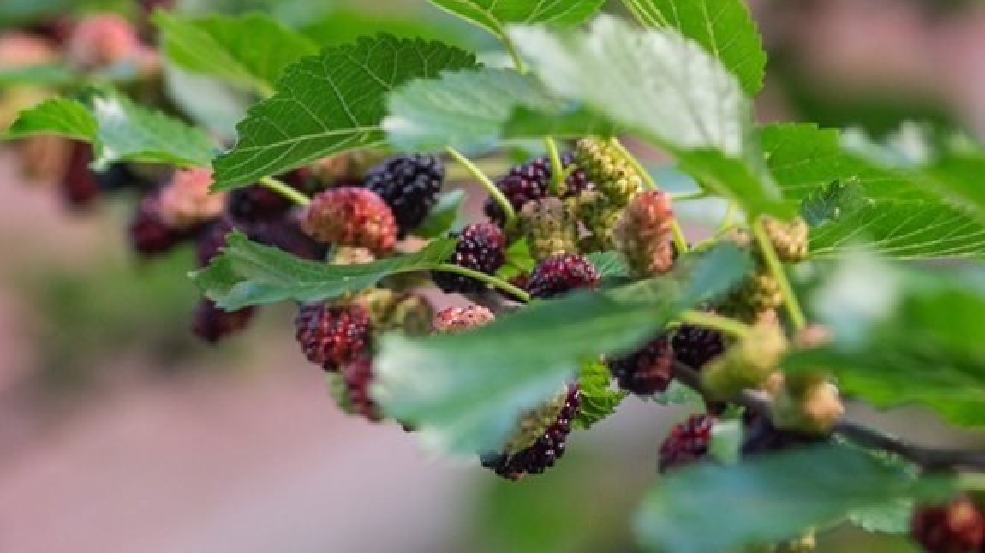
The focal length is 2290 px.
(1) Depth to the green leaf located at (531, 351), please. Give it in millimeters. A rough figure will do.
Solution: 369 mm
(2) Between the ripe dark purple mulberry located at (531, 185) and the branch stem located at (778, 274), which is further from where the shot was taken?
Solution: the ripe dark purple mulberry
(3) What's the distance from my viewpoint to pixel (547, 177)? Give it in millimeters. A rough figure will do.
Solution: 482 mm
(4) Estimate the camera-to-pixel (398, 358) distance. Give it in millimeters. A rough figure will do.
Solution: 370 mm
